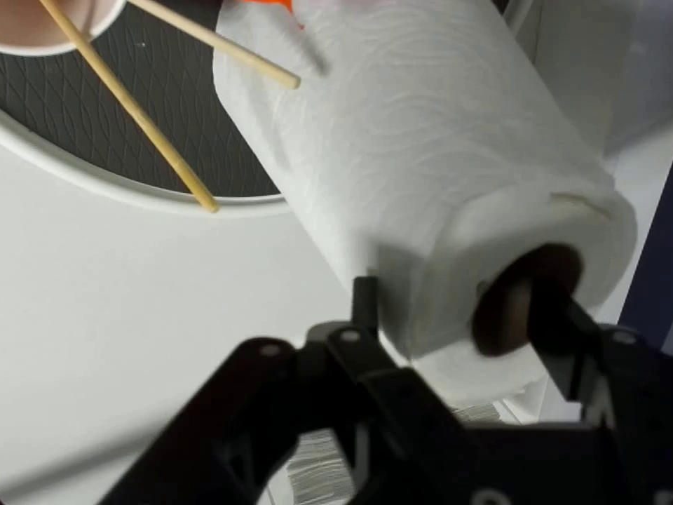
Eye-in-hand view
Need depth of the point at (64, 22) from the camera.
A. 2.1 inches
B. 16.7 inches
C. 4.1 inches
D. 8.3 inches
D.

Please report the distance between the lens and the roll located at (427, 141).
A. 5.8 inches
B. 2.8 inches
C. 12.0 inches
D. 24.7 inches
A.

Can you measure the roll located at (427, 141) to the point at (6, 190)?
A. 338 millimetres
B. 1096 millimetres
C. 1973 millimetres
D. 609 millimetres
A.

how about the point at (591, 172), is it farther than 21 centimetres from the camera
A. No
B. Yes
A.

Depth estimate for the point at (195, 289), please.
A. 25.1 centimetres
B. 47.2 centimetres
B.

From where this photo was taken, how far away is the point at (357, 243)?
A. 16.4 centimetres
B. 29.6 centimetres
A.

